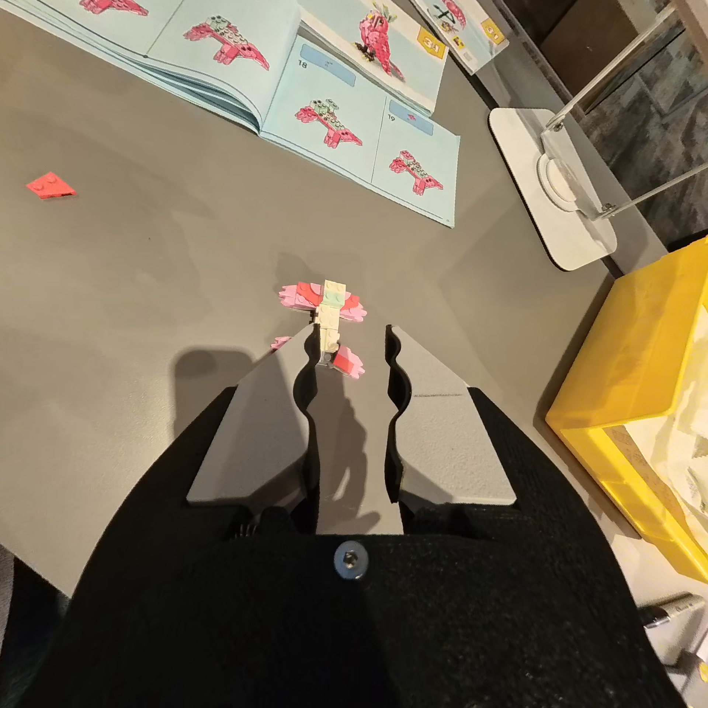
> Depth of the spot at (196,111) from the viewer, in cm? Just the number.
22.5
> Camera distance of the spot at (36,426), in cm? Just the number.
15.6
> how far the spot at (552,320) from the spot at (36,426)
Use cm. Just the number.
44.3
> Find the distance between the spot at (552,320) and the camera. Use cm. Just the number.
34.1
> Please compute the straight-line distance between the spot at (558,408) and the spot at (353,391). Use cm. Just the number.
21.5
> Give me the depth of the spot at (614,404). Use cm. Just the number.
24.8
> Determine the distance from the spot at (300,493) to the spot at (196,111). Use cm. Just the number.
28.6
